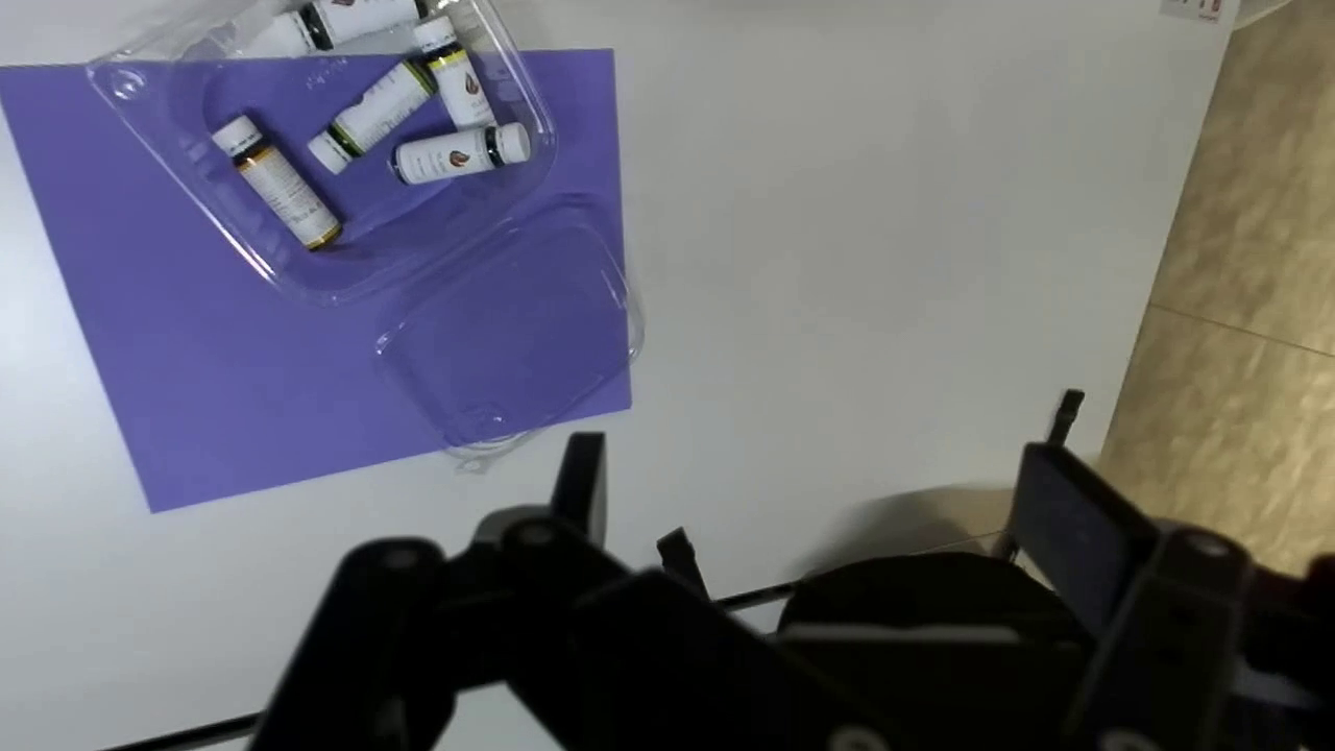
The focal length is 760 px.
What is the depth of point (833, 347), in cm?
68.0
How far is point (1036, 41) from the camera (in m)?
0.654
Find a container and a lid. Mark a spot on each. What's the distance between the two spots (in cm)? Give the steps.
Container: at (322, 280), depth: about 47.5 cm
Lid: at (510, 330), depth: about 54.0 cm
Gap in the image plane: about 10.6 cm
Depth gap = 54.0 - 47.5 = 6.5 cm
Total distance = sqrt(gap in the image plane^2 + depth gap^2) = sqrt(10.6^2 + 6.5^2) = 12.4 cm
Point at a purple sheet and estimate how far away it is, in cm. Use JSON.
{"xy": [115, 312], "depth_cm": 43.5}
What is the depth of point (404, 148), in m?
0.447
